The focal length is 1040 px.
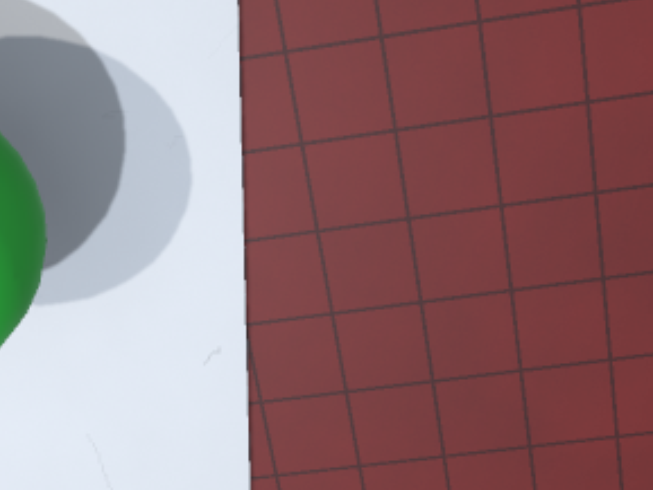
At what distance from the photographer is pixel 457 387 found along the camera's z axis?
0.270 meters

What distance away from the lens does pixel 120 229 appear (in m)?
0.256

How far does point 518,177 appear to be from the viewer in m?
0.248

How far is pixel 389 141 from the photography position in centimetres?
24.7

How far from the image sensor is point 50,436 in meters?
0.279

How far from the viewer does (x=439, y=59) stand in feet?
0.784

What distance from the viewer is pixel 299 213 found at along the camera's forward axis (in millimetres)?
254
